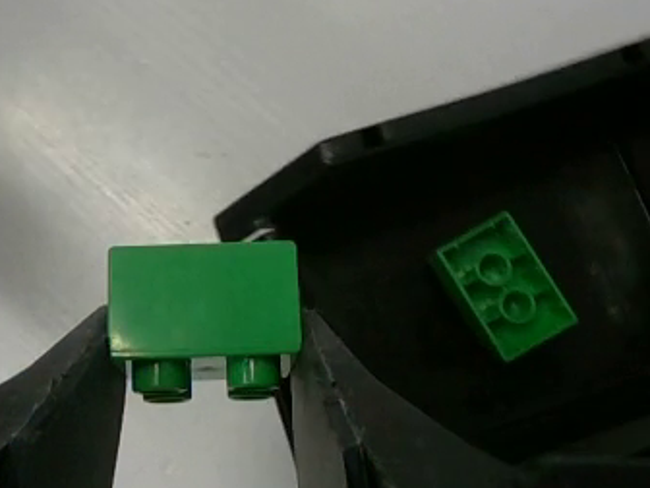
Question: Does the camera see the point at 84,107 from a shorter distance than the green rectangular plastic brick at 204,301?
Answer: No.

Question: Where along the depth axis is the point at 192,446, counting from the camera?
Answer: 29.6 cm.

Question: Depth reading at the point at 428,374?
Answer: 30.6 cm.

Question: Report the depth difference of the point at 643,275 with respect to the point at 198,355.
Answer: 19.6 cm.

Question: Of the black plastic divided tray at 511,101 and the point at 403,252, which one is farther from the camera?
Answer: The point at 403,252.

